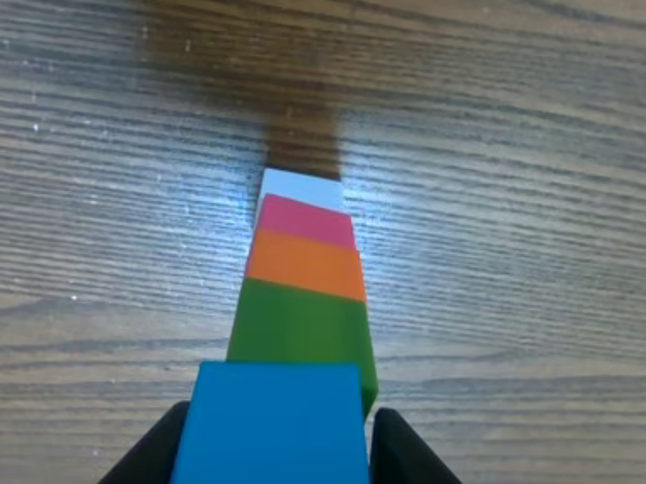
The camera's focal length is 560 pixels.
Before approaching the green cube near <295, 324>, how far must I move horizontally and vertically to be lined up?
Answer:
right by 0.2 cm, then up by 1.2 cm
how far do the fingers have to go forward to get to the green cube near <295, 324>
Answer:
1.7 cm
